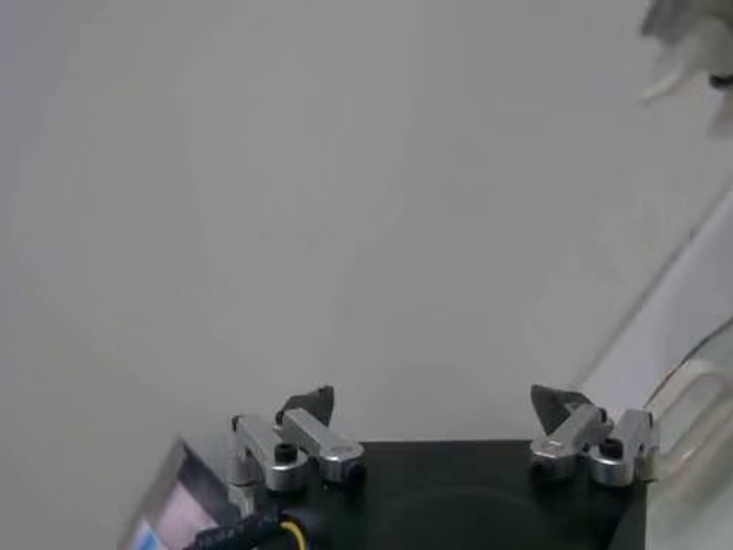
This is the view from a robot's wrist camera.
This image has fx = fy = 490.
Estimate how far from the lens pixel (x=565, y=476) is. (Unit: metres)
0.152 m, roughly.
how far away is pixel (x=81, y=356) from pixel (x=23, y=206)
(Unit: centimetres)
About 26.2 cm.
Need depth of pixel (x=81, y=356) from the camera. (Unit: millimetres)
Estimated at 882 mm.
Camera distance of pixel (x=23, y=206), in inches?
Approximately 33.1 in.
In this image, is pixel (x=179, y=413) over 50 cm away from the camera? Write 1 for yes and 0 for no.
1
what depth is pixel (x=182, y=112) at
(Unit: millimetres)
Estimated at 749 mm.
